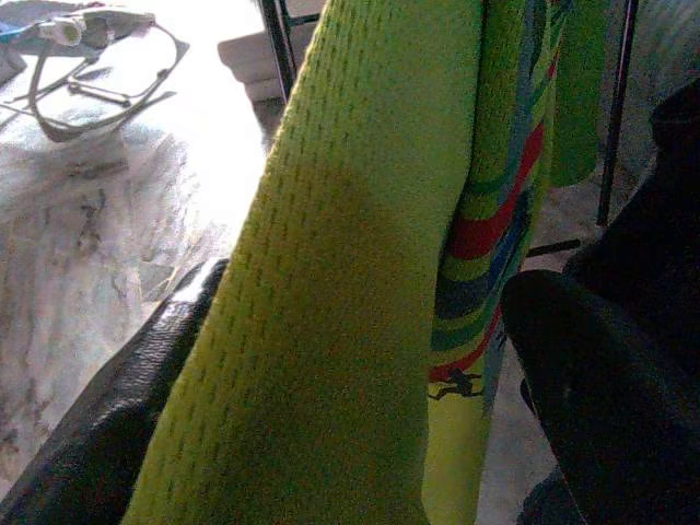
> What's the distance from my viewpoint to the lime shirt at column 329, row 284? [centimeters] Round it.
The camera is 6 centimetres from the lime shirt at column 329, row 284.
> Distance from camera: which is greater, the point at column 94, row 338 or the point at column 480, row 328?
The point at column 94, row 338, it's more distant.
> Find the depth of the point at column 161, row 128. [centimeters] Round it.
It's about 129 centimetres away.
> Please compare the point at column 351, row 269 and the point at column 53, row 283 and say which is nearer to the camera.
I'd say the point at column 351, row 269.
> Give the depth of the point at column 594, row 306 relative to the camera. [centimeters] Round it.
It's 8 centimetres away.
> How far from the lime shirt at column 329, row 284 is the point at column 94, row 338? [centimeters] Round it.
97 centimetres
> Let me know the depth of the point at column 337, row 80. [centimeters] Round it.
It's roughly 6 centimetres from the lens.
